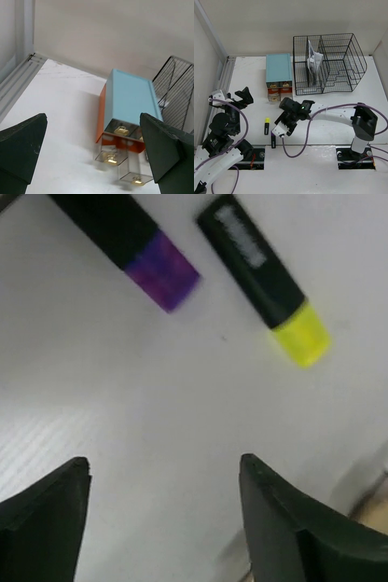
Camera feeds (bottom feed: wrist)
The gripper's remaining advance to be level with the purple marker at 113,227 is 99 millimeters.
To line up with the purple marker at 113,227, the gripper must shift left.
